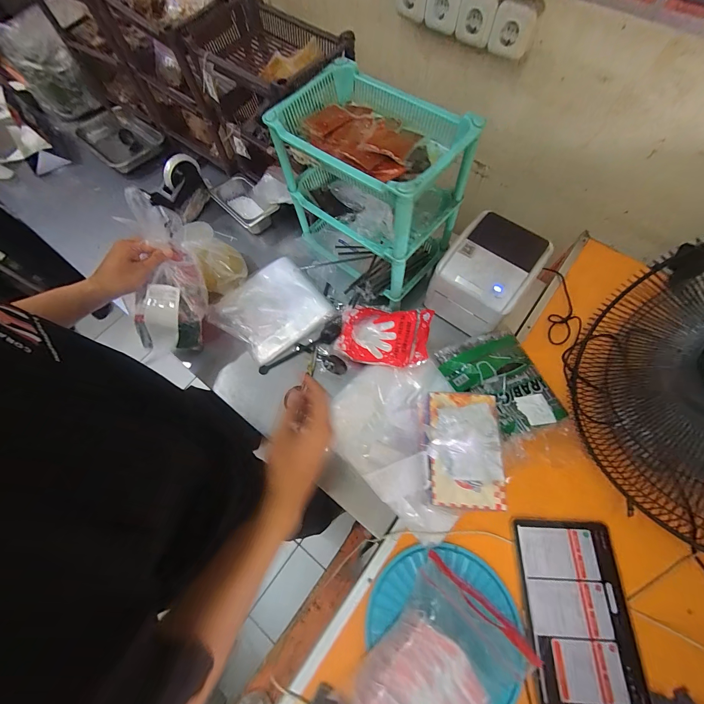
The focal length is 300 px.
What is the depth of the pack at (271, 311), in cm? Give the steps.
Edges: (228, 334), (302, 271)
Physical size ≈ 22.4 cm
Apparent size = √((302 − 228)² + (334 − 271)²) = 97 px
Distance from the camera = focal length × physical size ÷ apparent size = 300 × 22.4 ÷ 97 = 69.3 cm
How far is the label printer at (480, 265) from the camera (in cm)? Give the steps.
Edges: (520, 225), (449, 324)
Physical size ≈ 26.2 cm
Apparent size = √((520 − 449)² + (324 − 225)²) = 122 px
Distance from the camera = focal length × physical size ÷ apparent size = 300 × 26.2 ÷ 122 = 64.4 cm
